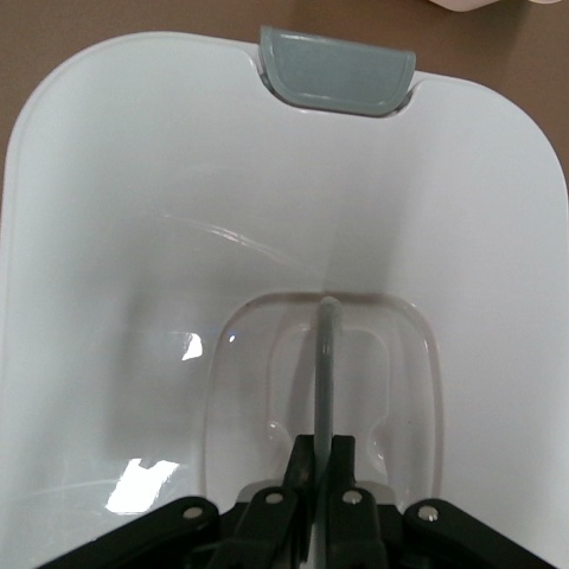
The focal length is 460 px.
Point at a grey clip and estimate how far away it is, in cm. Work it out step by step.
Position in the image: (338, 71)
Edge pixels: (259, 62), (410, 89)
Apparent size = sqrt((410 - 259)**2 + (89 - 62)**2) = 153 px
Physical size ~ 5.7 cm
Distance from the camera = focal length * physical size / apparent size = 460 * 5.7 / 153 = 17.1 cm
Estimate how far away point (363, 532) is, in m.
0.097
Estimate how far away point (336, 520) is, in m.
0.105
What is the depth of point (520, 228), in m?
0.195
